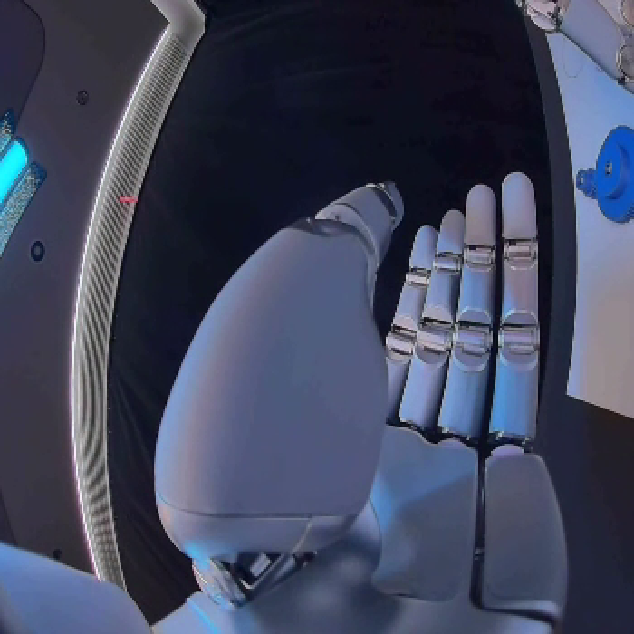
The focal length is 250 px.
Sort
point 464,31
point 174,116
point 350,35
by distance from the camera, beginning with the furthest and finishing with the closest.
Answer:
point 174,116 → point 350,35 → point 464,31

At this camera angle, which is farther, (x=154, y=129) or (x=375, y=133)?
(x=154, y=129)

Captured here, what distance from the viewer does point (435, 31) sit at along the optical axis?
457 millimetres

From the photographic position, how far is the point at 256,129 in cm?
72.7

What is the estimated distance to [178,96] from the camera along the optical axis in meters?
1.016

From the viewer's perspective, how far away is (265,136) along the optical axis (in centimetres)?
70.6

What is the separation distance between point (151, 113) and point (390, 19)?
4.340 ft

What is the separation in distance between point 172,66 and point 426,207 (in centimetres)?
157.4

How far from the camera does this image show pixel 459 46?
0.429 m

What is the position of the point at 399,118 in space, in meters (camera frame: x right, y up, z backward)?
(0.201, 0.400, -0.515)

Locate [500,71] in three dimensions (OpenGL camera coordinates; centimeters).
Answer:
(46.1, 49.8, -38.2)

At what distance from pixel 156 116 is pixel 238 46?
62.7 cm

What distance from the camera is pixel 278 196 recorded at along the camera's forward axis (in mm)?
675

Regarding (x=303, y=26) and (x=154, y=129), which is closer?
(x=303, y=26)

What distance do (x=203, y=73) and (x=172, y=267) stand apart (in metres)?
0.792

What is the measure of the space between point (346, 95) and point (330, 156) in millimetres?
168

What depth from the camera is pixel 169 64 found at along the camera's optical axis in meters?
1.005

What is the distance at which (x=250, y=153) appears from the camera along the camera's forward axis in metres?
0.733

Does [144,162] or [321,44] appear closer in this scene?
[321,44]

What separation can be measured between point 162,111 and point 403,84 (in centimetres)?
135.1

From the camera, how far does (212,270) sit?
2.602 feet

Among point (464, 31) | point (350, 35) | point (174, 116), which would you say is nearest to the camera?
point (464, 31)

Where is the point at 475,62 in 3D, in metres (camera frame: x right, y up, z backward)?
(0.405, 0.531, -0.413)
